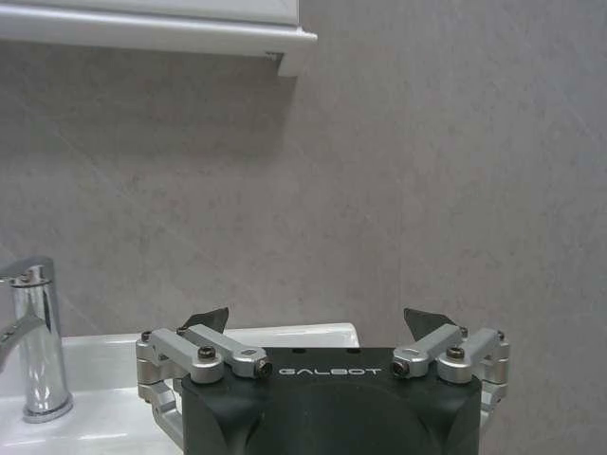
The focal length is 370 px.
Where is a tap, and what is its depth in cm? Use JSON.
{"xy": [30, 277], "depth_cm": 40.7}
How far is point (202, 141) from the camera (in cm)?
51.2
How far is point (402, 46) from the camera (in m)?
0.545
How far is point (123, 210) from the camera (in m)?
0.504
